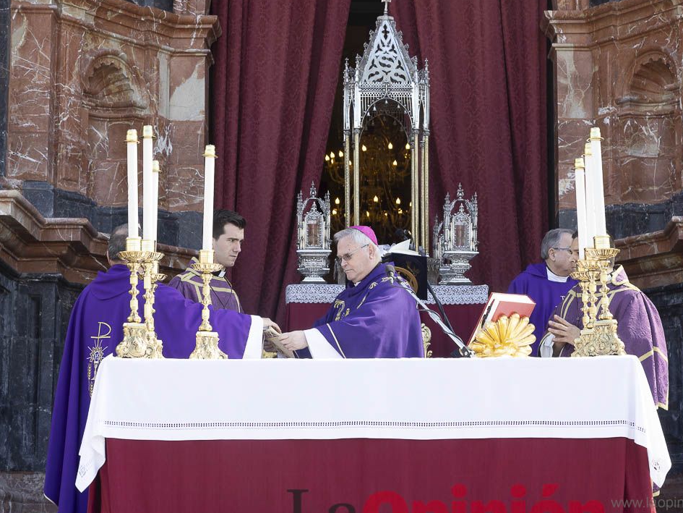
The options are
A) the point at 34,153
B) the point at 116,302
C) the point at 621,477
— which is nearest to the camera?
the point at 621,477

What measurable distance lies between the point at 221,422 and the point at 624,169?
539cm

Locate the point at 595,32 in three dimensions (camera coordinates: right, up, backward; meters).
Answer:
(1.88, 1.66, -9.36)

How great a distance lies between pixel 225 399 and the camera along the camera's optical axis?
4527 millimetres

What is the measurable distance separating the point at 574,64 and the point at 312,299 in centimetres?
284

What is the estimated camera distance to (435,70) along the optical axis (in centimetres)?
974

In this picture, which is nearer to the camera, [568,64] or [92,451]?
[92,451]

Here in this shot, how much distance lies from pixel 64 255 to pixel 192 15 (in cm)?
231

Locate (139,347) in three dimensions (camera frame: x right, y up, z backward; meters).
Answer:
(-0.75, -0.34, -4.71)

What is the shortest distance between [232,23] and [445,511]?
20.0ft

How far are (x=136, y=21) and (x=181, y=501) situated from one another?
5.55m

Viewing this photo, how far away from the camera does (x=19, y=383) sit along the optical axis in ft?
26.2

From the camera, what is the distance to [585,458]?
447cm

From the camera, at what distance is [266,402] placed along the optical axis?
452 cm

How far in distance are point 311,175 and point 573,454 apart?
5.44 meters

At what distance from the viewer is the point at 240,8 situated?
32.1 feet

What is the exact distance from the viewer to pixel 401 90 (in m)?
8.88

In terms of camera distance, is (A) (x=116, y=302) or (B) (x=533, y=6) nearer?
(A) (x=116, y=302)

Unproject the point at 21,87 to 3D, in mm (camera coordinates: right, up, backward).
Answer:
(-2155, 1134, -8581)

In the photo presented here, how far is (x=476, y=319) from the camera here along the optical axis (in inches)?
319

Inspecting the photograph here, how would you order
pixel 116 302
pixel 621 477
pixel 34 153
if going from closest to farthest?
pixel 621 477, pixel 116 302, pixel 34 153

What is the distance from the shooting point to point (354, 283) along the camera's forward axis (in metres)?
6.02

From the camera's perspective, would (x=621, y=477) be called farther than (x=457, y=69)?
No
